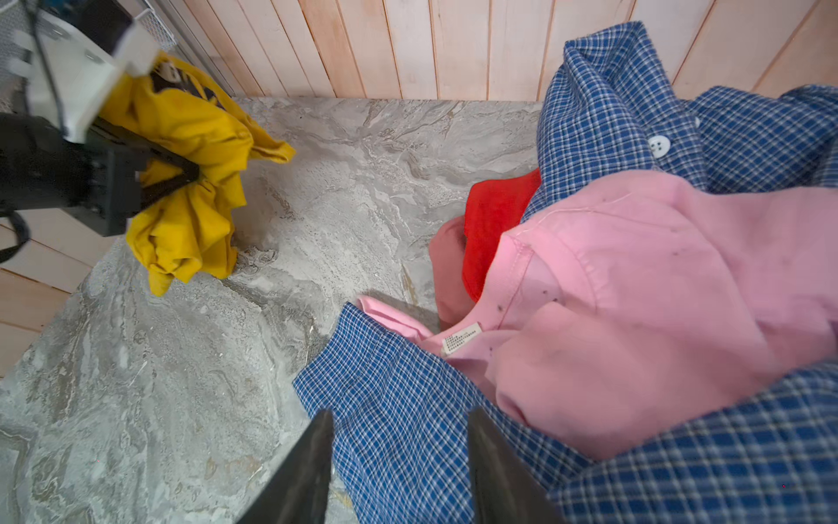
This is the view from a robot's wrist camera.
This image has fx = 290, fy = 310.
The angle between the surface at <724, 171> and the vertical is 41 deg.
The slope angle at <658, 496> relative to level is 23 deg.
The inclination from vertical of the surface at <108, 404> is 90 deg.
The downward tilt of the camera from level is 59 deg.
